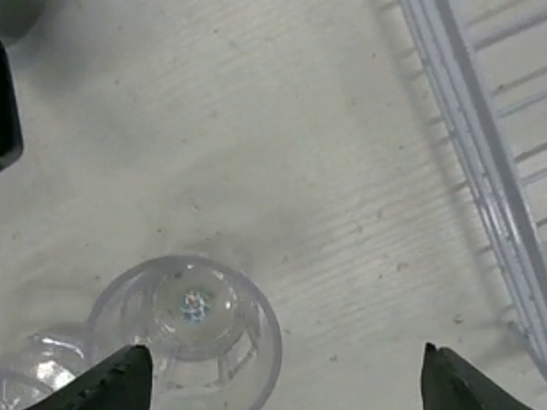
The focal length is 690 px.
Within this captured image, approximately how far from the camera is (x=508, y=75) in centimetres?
29.0

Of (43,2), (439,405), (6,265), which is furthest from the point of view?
(6,265)

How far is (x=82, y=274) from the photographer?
0.29 m

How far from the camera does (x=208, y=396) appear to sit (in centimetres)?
29.8

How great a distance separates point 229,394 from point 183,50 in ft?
0.48

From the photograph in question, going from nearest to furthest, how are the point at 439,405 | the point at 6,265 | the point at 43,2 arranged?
the point at 439,405
the point at 43,2
the point at 6,265

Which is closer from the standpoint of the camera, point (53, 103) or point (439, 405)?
point (439, 405)

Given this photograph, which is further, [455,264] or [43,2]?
[455,264]

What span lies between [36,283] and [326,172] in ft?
0.42

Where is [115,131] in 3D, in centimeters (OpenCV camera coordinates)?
(-6.2, -2.8, 28.5)

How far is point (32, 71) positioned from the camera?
11.10 inches

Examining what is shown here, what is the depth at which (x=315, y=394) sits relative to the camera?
0.984 feet

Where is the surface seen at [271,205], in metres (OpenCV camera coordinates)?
(0.000, 0.001, 0.291)

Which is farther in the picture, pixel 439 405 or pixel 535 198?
pixel 535 198

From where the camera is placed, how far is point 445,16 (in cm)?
28.5

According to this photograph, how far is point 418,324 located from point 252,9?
5.85 inches

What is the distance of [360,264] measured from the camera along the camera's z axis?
0.968ft

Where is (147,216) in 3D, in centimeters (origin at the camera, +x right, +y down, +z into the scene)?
(-5.1, 0.5, 28.9)

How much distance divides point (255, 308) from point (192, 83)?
0.10 metres

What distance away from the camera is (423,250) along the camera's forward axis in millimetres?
296

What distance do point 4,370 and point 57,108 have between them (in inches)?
4.40

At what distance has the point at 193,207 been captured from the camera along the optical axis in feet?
0.95

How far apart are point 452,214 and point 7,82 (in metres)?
0.18
